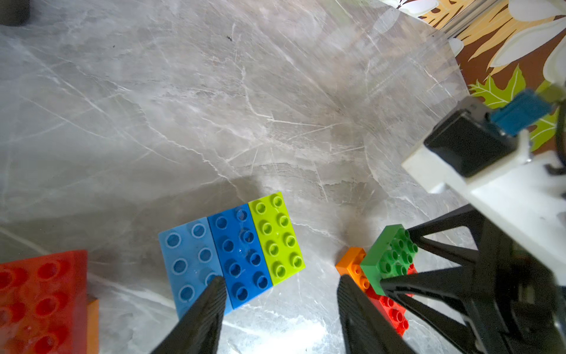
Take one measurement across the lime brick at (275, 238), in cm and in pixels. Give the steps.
Real size: about 3.0 cm
Edges: (260, 244), (294, 232)
Size in the image = sqrt((294 - 260)^2 + (244 - 232)^2) = 36 px
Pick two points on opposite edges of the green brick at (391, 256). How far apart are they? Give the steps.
Real size: about 6.6 cm
Edges: (371, 285), (408, 232)
Size in the image = sqrt((408 - 371)^2 + (285 - 232)^2) = 65 px
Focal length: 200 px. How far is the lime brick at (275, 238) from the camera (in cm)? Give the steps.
Depth = focal length * real size / size in the image = 200 * 3.0 / 36 = 16.7 cm
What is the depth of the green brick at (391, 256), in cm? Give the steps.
Depth = focal length * real size / size in the image = 200 * 6.6 / 65 = 20.3 cm
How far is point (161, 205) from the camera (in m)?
0.17
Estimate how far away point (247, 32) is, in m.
0.26
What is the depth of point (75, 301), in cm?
10.9
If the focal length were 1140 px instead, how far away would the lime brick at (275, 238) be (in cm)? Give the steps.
Depth = focal length * real size / size in the image = 1140 * 3.0 / 36 = 95.0 cm
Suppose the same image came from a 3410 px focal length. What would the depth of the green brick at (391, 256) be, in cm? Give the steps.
Depth = focal length * real size / size in the image = 3410 * 6.6 / 65 = 346.2 cm
